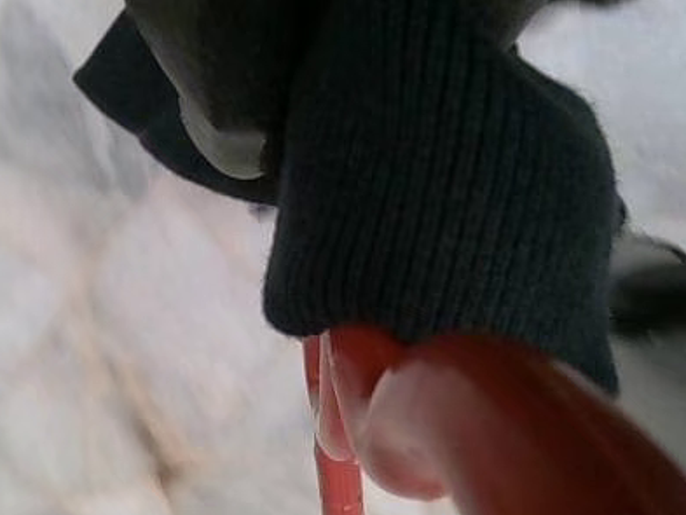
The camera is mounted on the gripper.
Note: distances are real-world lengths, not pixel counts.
How far is it from point [67, 131] over to point [514, 419]? No need to be exact.
Roughly 79 centimeters.
Given point [177, 358] and point [337, 74], return the one farther from the camera.
I think point [177, 358].
So how far is point [119, 393] from point [323, 126]? No need to be exact.
About 83 centimeters, straight-line.
ok so point [323, 126] and point [119, 393], which one is further away from the camera in this shot
Point [119, 393], it's more distant.
dist point [337, 74] to point [660, 9]? No need to be exact.
79 centimeters or so.
how about point [67, 131], is it farther than 33 centimeters from the camera
yes
Compute the depth of point [514, 419] in camera coordinates. No need to be exact.
Estimated at 4 centimeters.
From this vantage point, how far off is point [660, 9]? No need to be exact.
About 74 centimeters from the camera.
